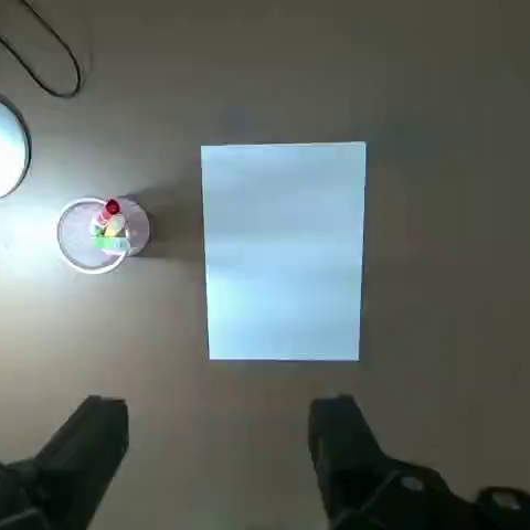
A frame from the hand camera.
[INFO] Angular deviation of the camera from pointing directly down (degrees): 11°
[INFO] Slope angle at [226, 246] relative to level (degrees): 0°
